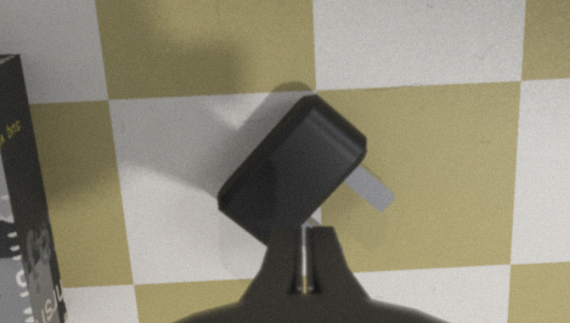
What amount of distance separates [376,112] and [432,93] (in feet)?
0.055

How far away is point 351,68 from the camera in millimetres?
198

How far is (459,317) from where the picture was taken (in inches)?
8.84

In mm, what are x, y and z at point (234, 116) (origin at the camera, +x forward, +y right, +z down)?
(203, -14, -13)

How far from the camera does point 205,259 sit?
217 mm

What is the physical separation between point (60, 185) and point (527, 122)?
0.444ft

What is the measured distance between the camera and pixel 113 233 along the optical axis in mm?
215

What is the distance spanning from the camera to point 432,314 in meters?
0.224

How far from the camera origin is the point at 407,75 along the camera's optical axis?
19.9 centimetres

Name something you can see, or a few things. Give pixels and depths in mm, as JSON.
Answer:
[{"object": "plug", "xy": [300, 172], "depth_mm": 192}]

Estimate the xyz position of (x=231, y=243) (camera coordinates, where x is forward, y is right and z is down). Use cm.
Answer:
(21.6, -1.6, 2.5)

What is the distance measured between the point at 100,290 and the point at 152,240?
2.4cm

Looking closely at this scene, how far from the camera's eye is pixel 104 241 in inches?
8.48

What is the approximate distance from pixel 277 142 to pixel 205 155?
0.026 meters

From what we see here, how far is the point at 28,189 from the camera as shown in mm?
197
